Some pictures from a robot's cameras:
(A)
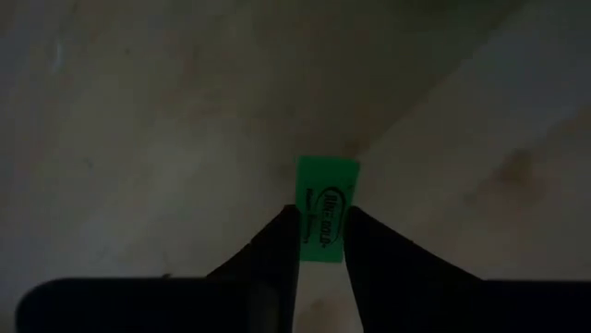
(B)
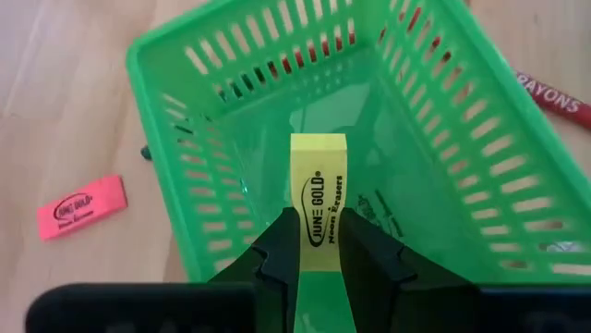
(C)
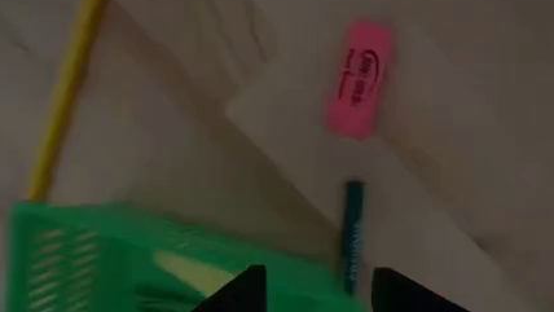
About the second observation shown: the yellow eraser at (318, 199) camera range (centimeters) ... 10.1
